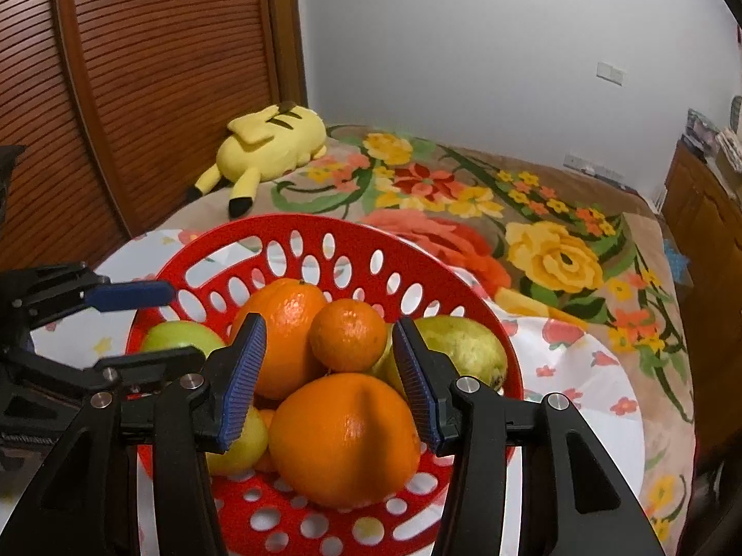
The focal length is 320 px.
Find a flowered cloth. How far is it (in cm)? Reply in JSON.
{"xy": [553, 243], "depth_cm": 72.4}
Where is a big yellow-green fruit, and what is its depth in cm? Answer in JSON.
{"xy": [252, 443], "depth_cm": 13.9}
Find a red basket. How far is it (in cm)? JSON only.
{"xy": [350, 259], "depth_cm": 26.1}
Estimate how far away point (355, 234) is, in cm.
25.3
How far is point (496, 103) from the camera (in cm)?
153.9
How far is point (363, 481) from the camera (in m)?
0.112
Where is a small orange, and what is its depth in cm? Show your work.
Position in the image: (350, 333)
Edge pixels: (322, 362), (374, 309)
Apparent span = sqrt((374 - 322)^2 + (362 - 309)^2) = 74 px
Physical span ≈ 4.3 cm
Distance = focal length * physical span / apparent span = 320 * 4.3 / 74 = 18.6 cm
